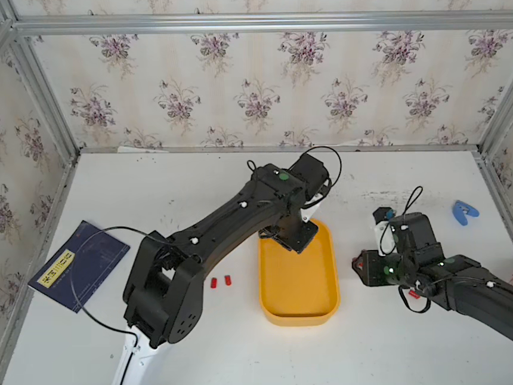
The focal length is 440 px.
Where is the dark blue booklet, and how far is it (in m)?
(70, 277), 0.962 m
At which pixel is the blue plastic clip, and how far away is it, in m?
(459, 208), 1.085 m
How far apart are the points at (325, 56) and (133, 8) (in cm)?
45.8
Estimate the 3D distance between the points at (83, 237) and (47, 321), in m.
0.194
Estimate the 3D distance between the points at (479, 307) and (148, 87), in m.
0.895
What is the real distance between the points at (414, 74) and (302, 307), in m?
0.648
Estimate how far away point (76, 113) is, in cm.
117.4
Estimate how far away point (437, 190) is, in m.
1.138
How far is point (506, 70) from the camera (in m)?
1.081
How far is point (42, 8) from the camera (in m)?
0.946
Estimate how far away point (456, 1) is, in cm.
96.5
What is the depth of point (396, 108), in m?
1.184
